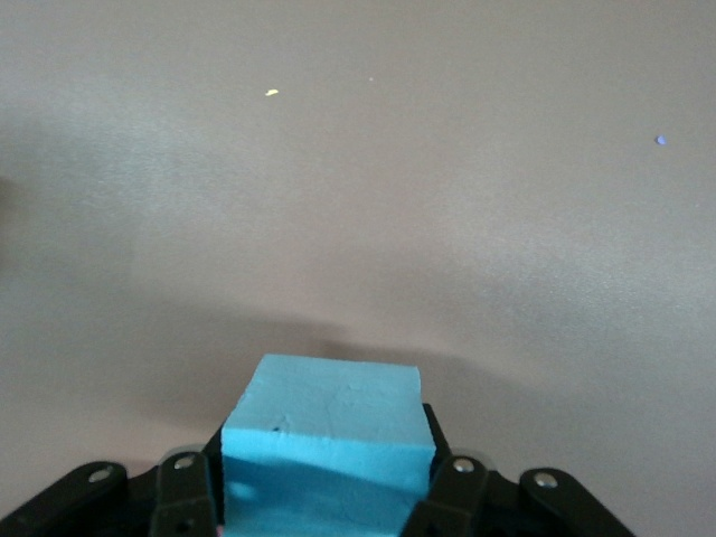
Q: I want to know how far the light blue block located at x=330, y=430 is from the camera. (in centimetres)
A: 12.3 centimetres
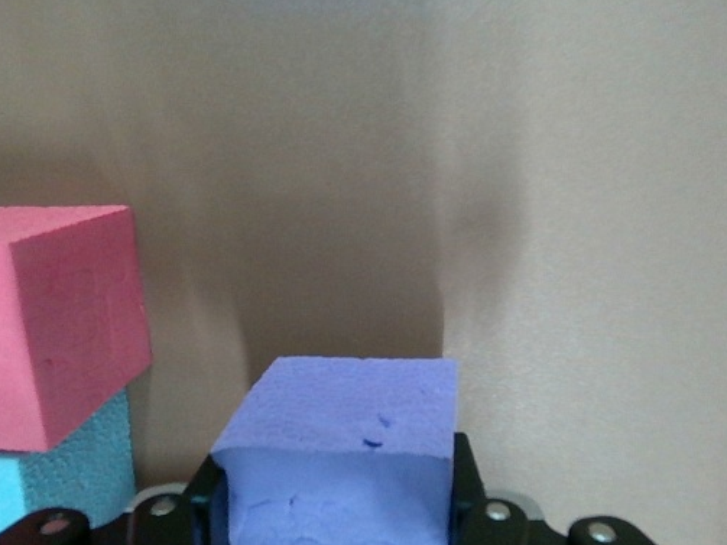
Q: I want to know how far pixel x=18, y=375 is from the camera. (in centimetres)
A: 15.0 centimetres
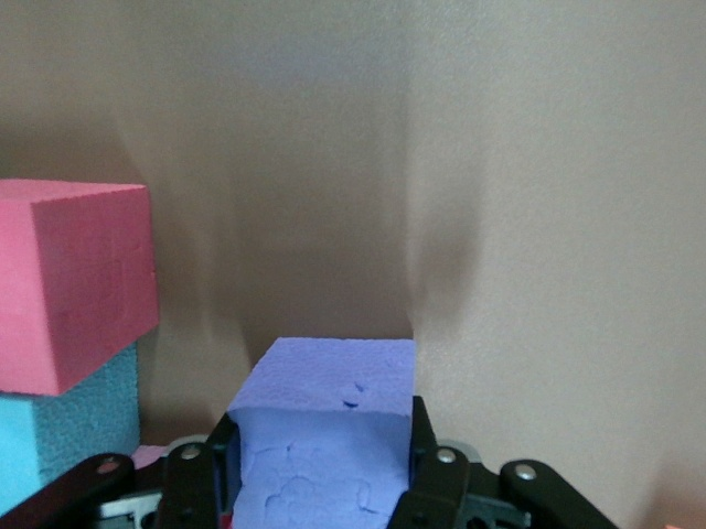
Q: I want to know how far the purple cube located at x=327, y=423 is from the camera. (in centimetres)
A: 12.6 centimetres
